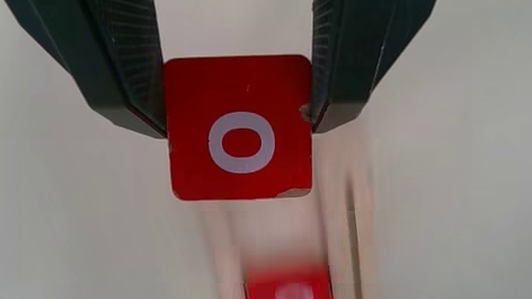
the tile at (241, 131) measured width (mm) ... 31
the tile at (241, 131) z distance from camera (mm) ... 97
